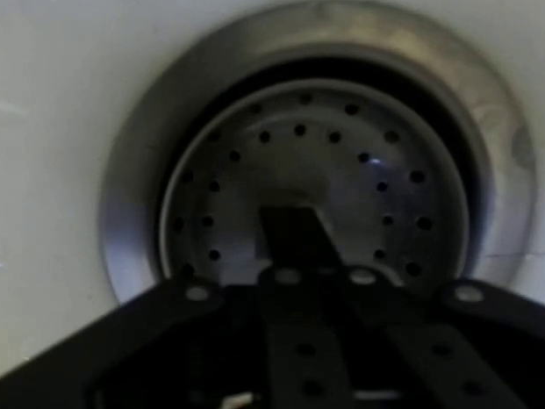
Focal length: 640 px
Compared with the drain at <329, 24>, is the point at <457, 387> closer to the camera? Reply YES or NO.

YES

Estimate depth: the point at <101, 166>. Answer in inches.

It's roughly 6.1 in from the lens.

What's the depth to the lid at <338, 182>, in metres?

Its depth is about 0.170 m.

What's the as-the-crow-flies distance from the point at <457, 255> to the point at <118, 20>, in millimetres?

Estimated: 106 mm.

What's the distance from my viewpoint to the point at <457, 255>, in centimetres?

About 17.9 cm from the camera.

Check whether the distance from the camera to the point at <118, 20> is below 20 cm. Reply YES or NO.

YES

